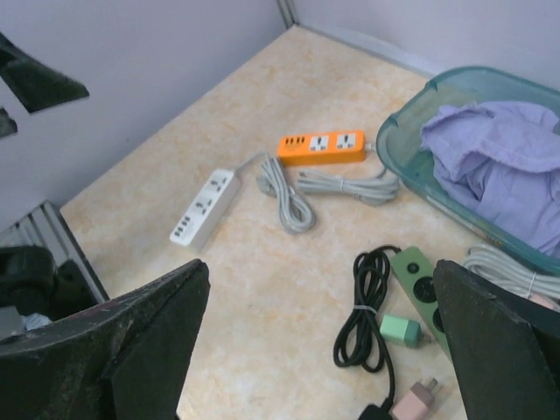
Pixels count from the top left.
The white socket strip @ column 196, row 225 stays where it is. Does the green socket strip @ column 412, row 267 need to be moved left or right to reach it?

left

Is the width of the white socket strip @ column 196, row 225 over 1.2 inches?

yes

